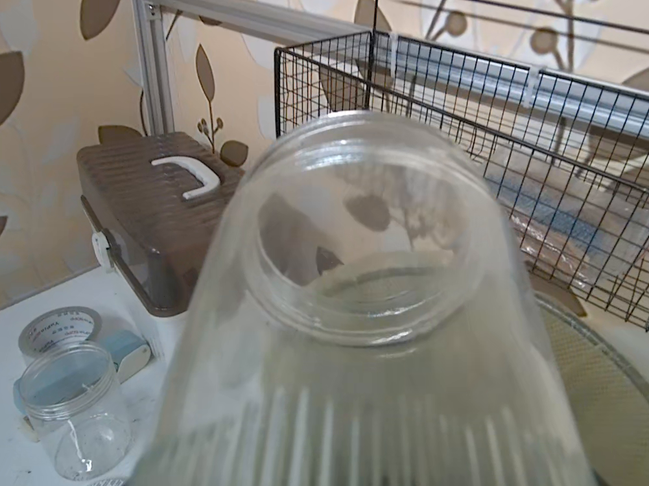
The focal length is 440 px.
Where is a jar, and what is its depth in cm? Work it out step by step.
Position in the image: (68, 384)
Edges: (56, 349), (95, 476)
Size in the image = √((95 − 56)² + (476 − 349)²) = 133 px
Actual size ≈ 14.3 cm
Depth = focal length × actual size ÷ size in the image = 440 × 14.3 ÷ 133 = 47.3 cm
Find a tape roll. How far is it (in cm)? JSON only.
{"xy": [68, 325], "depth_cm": 63.8}
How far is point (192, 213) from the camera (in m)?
0.577
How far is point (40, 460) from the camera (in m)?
0.504
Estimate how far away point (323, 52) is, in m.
0.544
